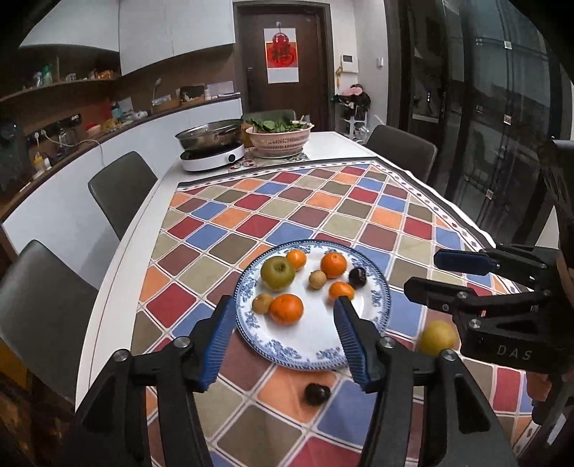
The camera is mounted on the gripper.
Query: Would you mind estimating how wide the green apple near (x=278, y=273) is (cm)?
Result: 4.6 cm
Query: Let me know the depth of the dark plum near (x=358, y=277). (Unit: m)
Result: 0.291 m
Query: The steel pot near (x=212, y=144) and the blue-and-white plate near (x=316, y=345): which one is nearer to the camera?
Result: The blue-and-white plate
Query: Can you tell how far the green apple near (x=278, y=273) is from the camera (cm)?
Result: 28.4 cm
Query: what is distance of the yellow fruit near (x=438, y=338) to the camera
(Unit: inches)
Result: 7.4 in
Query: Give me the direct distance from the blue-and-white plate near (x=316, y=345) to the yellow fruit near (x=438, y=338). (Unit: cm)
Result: 14.6 cm
